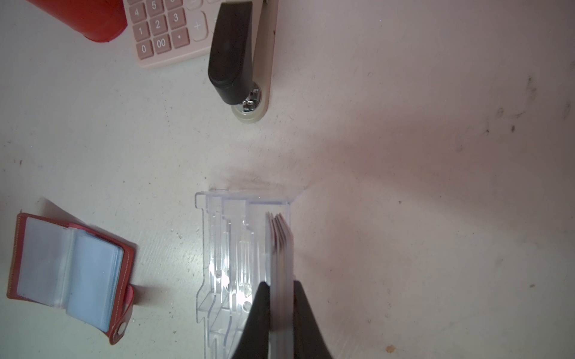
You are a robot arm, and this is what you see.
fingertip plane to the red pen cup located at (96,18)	20.3cm
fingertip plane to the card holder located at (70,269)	11.4cm
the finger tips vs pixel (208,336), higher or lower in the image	higher
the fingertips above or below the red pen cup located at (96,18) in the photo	below
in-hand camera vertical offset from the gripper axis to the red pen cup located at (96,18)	up by 13.5cm
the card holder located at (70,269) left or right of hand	left
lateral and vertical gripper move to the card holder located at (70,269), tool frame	left by 24.9cm, then down by 11.7cm
